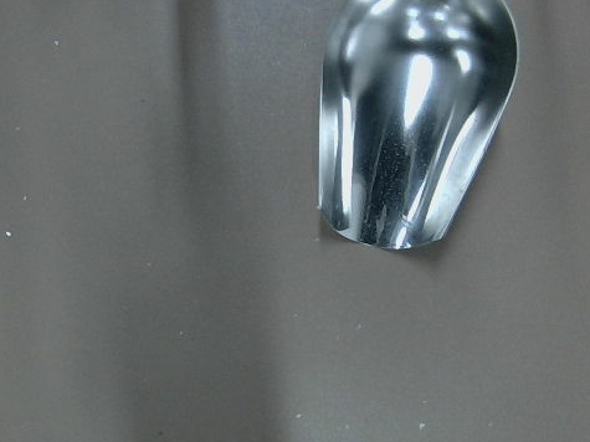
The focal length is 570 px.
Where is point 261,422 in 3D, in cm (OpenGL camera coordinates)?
(-1.9, -11.5, -32.8)

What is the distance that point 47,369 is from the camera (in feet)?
1.088

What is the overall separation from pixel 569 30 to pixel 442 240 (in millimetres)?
140

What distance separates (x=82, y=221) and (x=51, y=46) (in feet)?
0.359

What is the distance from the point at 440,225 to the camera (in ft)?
1.029

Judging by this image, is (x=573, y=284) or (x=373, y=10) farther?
(x=573, y=284)

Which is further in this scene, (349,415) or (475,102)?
(349,415)

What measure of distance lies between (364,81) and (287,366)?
0.540 ft

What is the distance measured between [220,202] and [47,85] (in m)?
0.129

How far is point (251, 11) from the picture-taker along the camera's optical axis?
340 millimetres

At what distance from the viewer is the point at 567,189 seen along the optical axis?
0.331 m

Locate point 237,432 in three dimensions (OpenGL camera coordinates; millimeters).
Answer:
(-33, -121, -328)

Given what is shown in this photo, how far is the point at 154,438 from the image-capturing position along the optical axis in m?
0.328

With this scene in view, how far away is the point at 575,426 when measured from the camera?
1.065 feet

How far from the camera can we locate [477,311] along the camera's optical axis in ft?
1.078

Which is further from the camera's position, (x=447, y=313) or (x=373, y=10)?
(x=447, y=313)

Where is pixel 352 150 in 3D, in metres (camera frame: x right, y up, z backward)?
(0.031, 0.038, -0.312)

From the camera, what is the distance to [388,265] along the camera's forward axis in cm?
33.1

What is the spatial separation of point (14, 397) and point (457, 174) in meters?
0.284

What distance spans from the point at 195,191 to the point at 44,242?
0.096 metres

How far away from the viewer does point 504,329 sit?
32.8 centimetres
